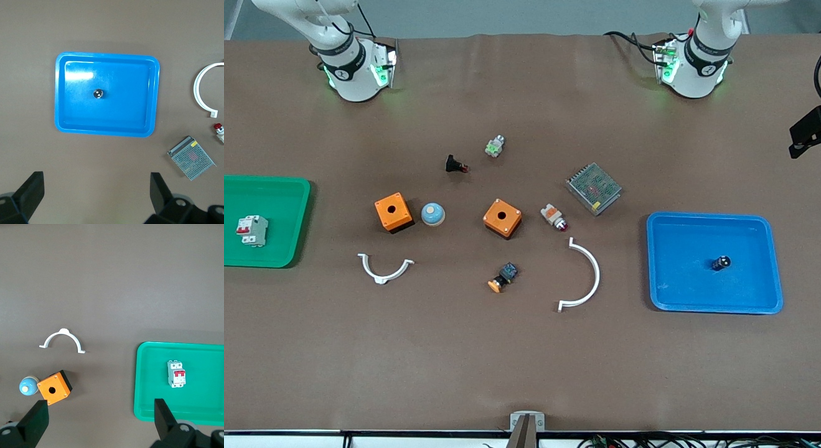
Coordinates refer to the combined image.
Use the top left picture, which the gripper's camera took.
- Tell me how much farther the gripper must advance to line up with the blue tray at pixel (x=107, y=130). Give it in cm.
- 44.6 centimeters
